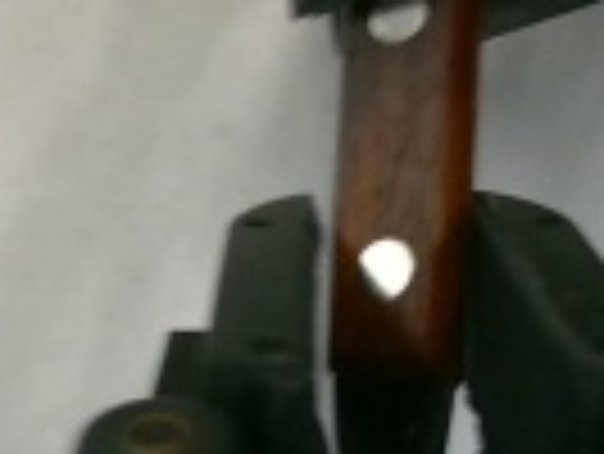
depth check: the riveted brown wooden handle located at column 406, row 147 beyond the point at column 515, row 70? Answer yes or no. No
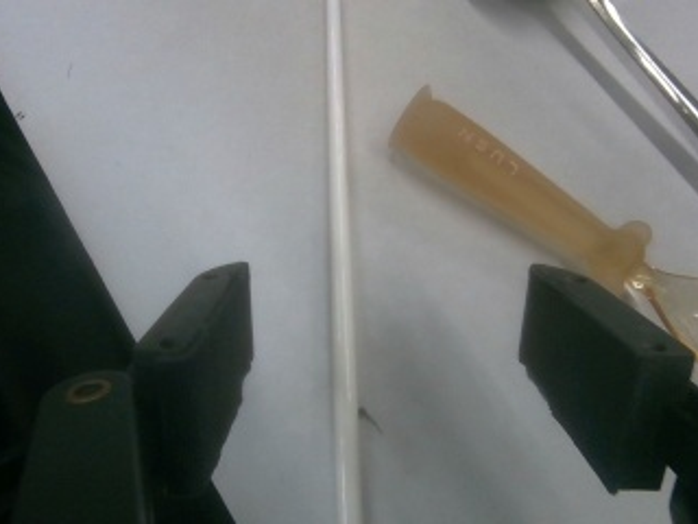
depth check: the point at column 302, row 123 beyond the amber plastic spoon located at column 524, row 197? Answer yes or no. Yes
